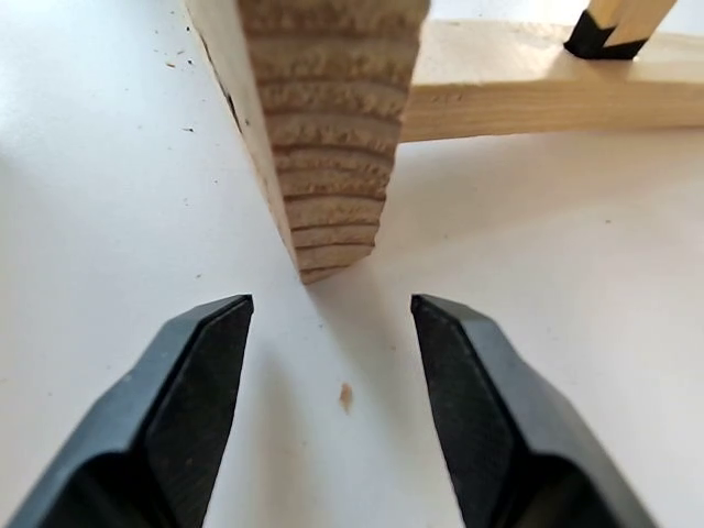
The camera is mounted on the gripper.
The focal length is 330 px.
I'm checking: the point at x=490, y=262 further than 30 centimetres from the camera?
No.
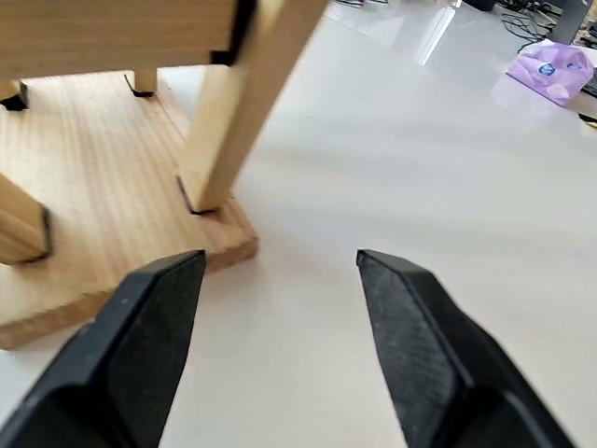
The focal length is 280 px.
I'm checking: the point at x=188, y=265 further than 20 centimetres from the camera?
No.
